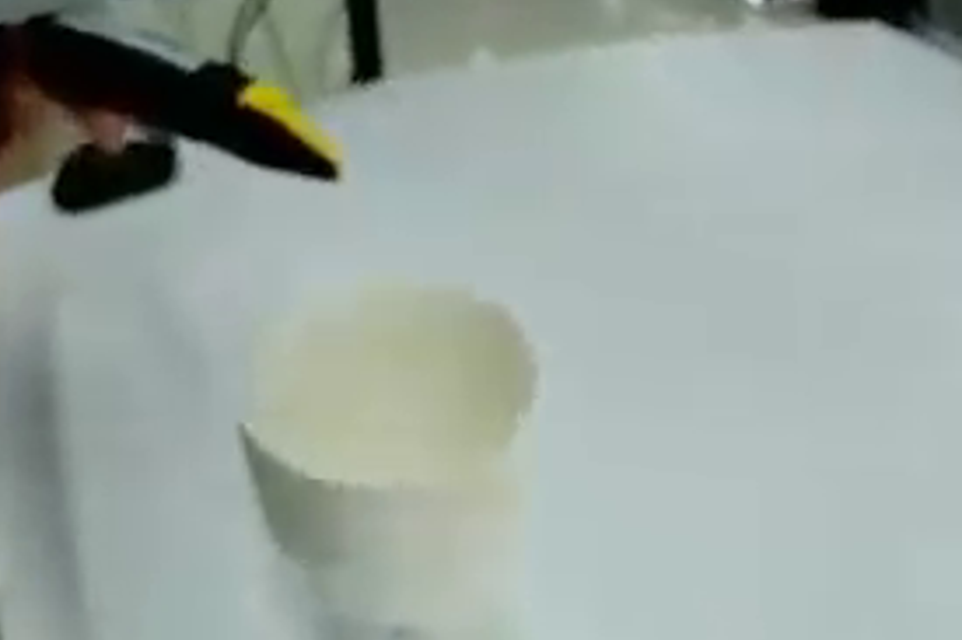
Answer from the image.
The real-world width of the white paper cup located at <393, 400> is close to 2 inches.
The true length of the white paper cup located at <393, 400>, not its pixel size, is 3 inches.
